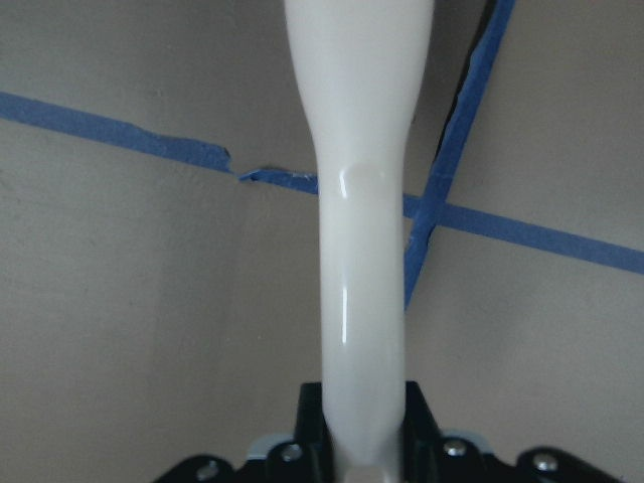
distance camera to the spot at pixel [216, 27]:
0.168 m
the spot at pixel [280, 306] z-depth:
0.208 m
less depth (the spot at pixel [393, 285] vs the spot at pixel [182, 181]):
the spot at pixel [393, 285]
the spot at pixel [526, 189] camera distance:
0.189 m
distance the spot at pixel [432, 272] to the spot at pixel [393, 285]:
0.083 m
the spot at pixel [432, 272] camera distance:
0.202 m
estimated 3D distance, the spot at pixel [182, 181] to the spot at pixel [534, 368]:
0.181 m
